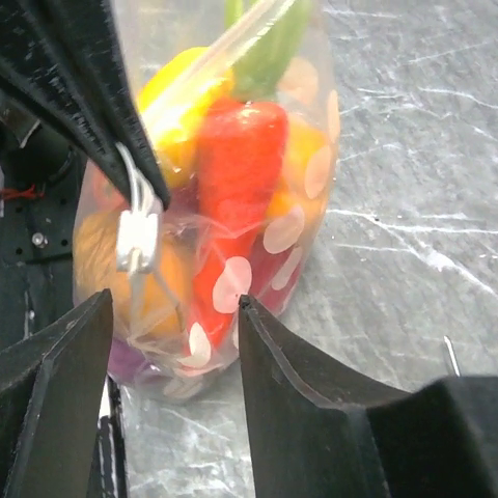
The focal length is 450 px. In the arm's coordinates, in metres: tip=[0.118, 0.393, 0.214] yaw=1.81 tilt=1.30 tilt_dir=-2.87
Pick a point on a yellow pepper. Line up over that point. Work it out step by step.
Yellow pepper: at (174, 137)
Where the gripper would land: (173, 303)
Gap right in the image ≈ -0.001 m
Gap up in the image ≈ 0.065 m
Image right, in the arm's axes = (cos(yaw), sin(yaw)) = (cos(1.81), sin(1.81)) = (-0.237, 0.972)
Image up, in the arm's axes = (-sin(yaw), cos(yaw)) = (-0.972, -0.237)
Move = gap right · image right + gap up · image up = -0.001 · (-0.237, 0.972) + 0.065 · (-0.972, -0.237) = (-0.063, -0.016) m
Target = tip + move = (0.118, 0.393) + (-0.063, -0.016) = (0.055, 0.377) m
Distance to move = √((-0.063)² + (-0.016)²) = 0.065 m
Already lined up (within 0.02 m)? 0.065 ≥ 0.02, so no
